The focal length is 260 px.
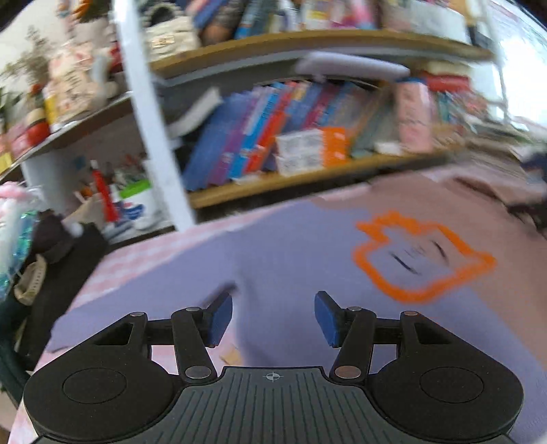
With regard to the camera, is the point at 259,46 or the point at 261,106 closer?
the point at 259,46

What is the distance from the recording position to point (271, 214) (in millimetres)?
400

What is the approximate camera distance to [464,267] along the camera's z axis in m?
0.20

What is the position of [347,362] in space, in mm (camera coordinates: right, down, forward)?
(21, 36, 64)

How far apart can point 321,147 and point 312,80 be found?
0.524 feet

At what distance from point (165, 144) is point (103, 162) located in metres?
0.42

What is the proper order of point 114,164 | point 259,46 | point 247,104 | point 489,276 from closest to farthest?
point 489,276
point 259,46
point 247,104
point 114,164

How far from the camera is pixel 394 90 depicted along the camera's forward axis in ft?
1.54

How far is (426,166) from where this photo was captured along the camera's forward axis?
52.4cm

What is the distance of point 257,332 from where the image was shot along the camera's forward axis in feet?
0.67

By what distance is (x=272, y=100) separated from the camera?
47.7 cm

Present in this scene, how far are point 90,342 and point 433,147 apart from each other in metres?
0.65

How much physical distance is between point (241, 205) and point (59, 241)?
0.39 m

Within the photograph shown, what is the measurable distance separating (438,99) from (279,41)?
0.51 meters

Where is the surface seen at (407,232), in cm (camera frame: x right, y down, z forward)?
(16.5, -0.4, 28.7)

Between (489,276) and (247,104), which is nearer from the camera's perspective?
(489,276)

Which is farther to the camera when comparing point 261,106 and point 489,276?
point 261,106

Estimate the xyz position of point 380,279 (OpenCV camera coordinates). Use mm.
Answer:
(102, 42, 228)

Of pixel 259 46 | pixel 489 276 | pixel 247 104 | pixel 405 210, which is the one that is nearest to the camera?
pixel 489 276

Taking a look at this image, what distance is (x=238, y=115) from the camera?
48.2cm

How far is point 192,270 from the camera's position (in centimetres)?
30.8

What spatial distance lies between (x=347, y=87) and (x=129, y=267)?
56.5 cm

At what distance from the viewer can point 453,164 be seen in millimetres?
496
